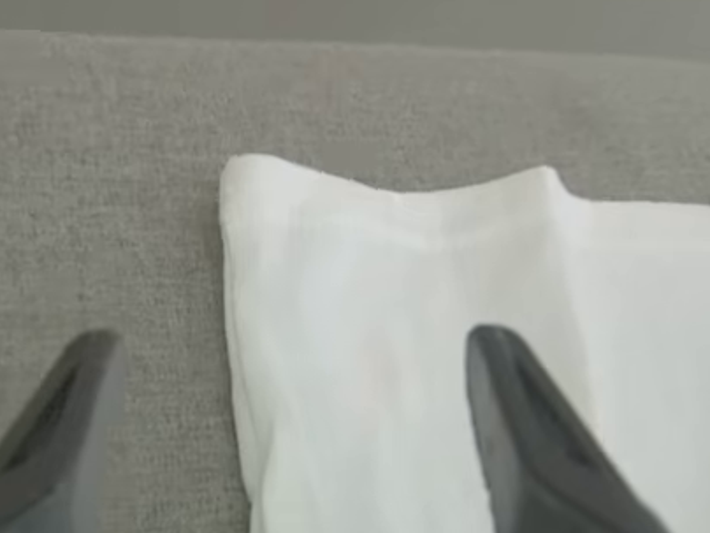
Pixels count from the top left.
<question>Compare the spot at pixel (318,500) with the spot at pixel (695,23): which one is closer to the camera?</question>
<answer>the spot at pixel (318,500)</answer>
<question>Give the 3D distance separating the spot at pixel (280,187) and the spot at pixel (194,437). [inches] Round it. Don't use digits.</question>
<answer>two inches</answer>
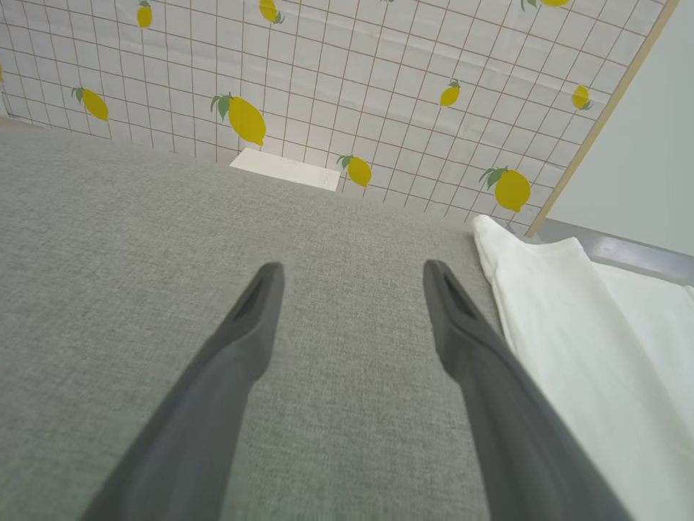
<question>Compare the lemon-print grid backdrop located at (311,87) with the garment located at (637,348): which one is closer to the camera?</question>
<answer>the garment</answer>
<question>Give the 3D distance separating the lemon-print grid backdrop located at (311,87) and the garment located at (637,348). [inches] Round it. Don't use digits.</question>
<answer>twenty-five inches</answer>
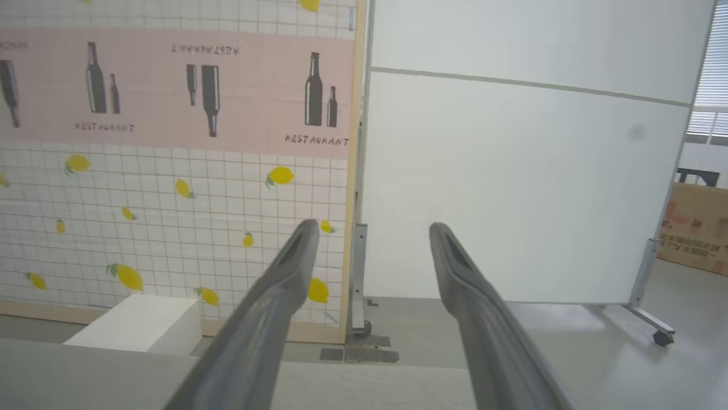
<question>Compare the spot at pixel (139,57) with the white panel located at (512,187): which one is closer to the camera?</question>
<answer>the spot at pixel (139,57)</answer>
<question>Give the 3D distance separating the white panel located at (512,187) and the spot at pixel (62,129). [inches] Round it. Don't use digits.</question>
<answer>fifty-two inches</answer>
